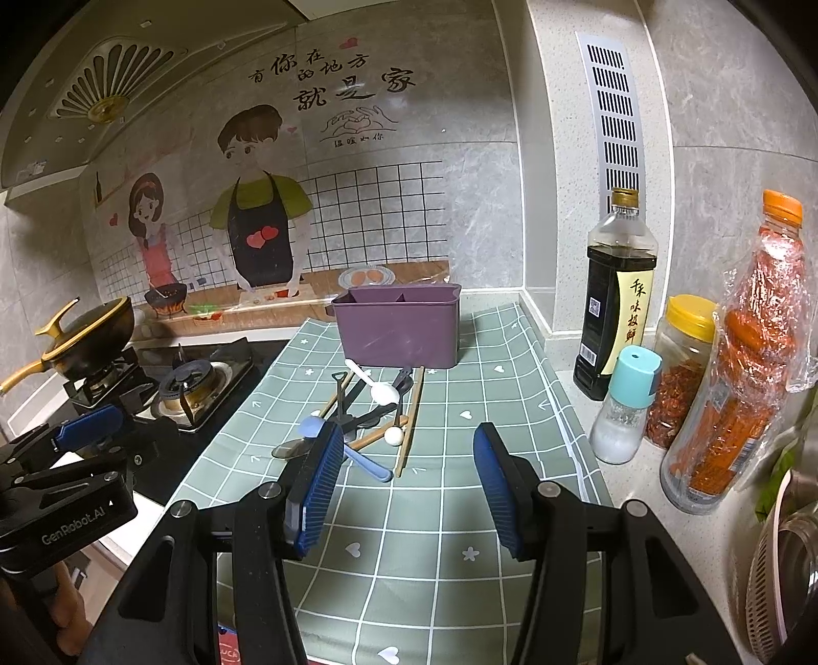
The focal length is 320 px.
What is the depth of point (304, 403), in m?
0.426
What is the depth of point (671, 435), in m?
0.246
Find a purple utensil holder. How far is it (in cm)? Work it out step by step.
Location: (396, 324)
Edge pixels: (338, 326), (457, 326)
Apparent span = 457 - 338 = 119 px
Physical span ≈ 17.9 cm
Depth = focal length · physical span / apparent span = 320 · 17.9 / 119 = 48.1 cm
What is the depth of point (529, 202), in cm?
46.9
